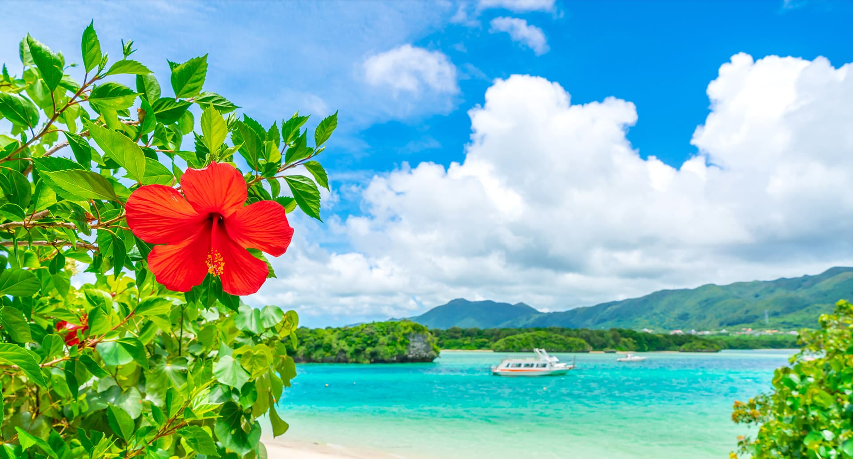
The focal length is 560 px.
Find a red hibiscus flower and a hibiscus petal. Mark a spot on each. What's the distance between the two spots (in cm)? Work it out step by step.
Red hibiscus flower: at (208, 230), depth ≈ 42.1 cm
Hibiscus petal: at (161, 215), depth ≈ 41.8 cm
Offset in the image plane ≈ 3.6 cm
Depth offset = 42.1 - 41.8 = 0.3 cm
Straight-line distance = sqrt(offset in the image plane^2 + depth offset^2) = sqrt(3.6^2 + 0.3^2) = 3.6 cm
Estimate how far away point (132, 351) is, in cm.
44.6
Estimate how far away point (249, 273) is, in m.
0.423
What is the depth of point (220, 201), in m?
0.418
